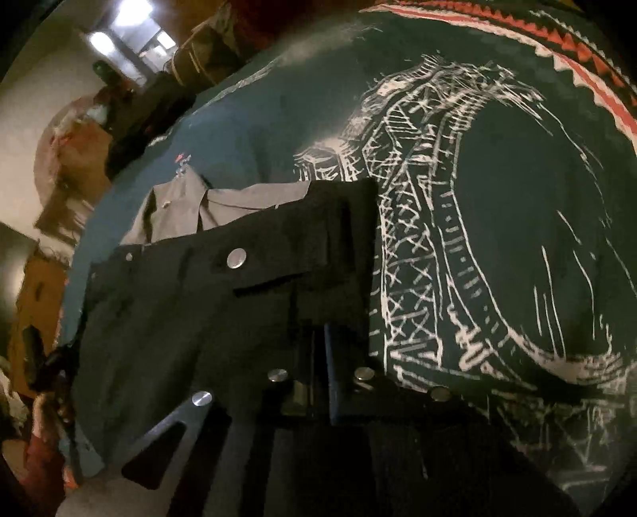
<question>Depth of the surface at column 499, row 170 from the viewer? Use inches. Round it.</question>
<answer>Roughly 4 in.</answer>
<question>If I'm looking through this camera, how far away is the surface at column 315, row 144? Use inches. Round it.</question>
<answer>Roughly 7 in.</answer>
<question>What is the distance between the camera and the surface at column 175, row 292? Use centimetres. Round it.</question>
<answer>Roughly 16 cm.</answer>
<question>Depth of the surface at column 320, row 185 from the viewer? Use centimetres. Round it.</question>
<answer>Roughly 15 cm.</answer>
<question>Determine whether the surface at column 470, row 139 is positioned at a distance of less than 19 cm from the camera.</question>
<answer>Yes.</answer>
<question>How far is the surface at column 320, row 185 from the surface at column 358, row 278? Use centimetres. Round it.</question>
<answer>Roughly 7 cm.</answer>
